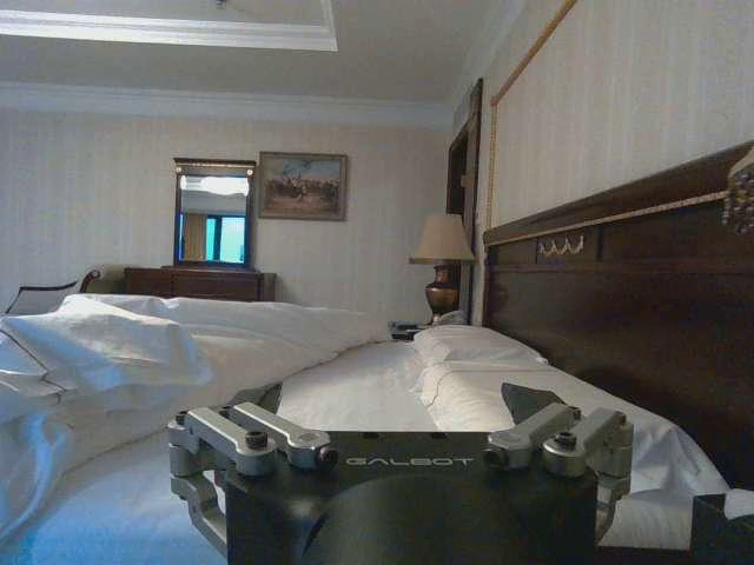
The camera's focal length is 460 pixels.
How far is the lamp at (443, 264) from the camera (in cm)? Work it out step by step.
Actual size ≈ 57.3 cm
Opposite edges: (427, 218), (457, 303)
Apparent size = √((457 - 427)² + (303 - 218)²) = 90 px
Depth = focal length × actual size / apparent size = 460 × 57.3 / 90 = 292.9 cm
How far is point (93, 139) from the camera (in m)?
4.183
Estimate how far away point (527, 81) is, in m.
2.143
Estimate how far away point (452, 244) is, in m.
2.855
